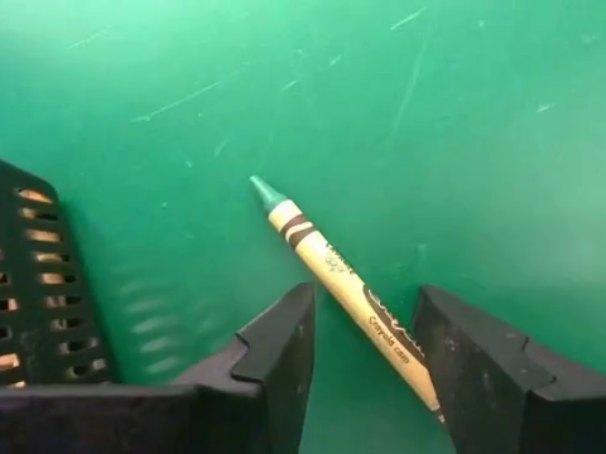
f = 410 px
The lateral correction needed for the black tray at [1, 290] is to the left.
Aligning the TCP with the green-tipped crayon at [330, 257] requires a shift to the left.
The depth of the green-tipped crayon at [330, 257] is 11 centimetres.
